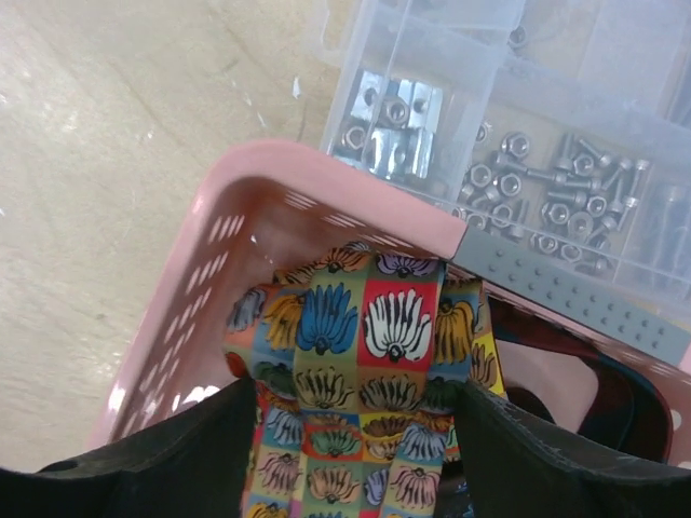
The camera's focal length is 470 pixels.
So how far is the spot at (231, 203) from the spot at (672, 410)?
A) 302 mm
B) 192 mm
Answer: B) 192 mm
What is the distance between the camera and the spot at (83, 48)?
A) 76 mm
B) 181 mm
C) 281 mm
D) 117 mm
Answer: B) 181 mm
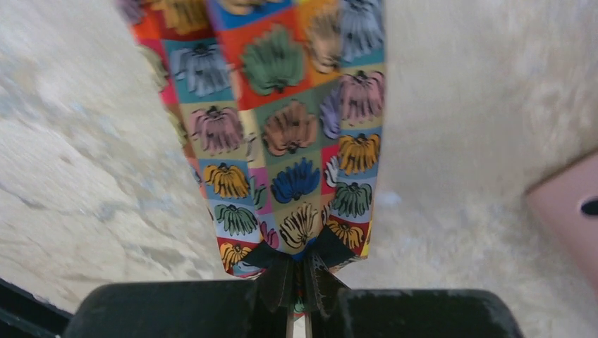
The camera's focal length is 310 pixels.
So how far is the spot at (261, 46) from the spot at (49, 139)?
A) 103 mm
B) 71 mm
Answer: A) 103 mm
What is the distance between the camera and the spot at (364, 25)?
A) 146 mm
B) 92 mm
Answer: B) 92 mm
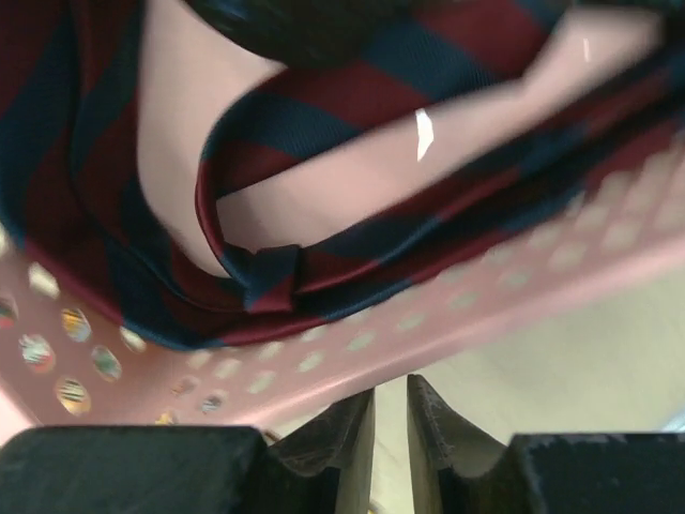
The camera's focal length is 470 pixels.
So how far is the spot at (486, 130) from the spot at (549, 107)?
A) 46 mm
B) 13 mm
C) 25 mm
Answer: C) 25 mm
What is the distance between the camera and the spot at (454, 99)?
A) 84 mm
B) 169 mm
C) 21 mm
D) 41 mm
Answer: B) 169 mm
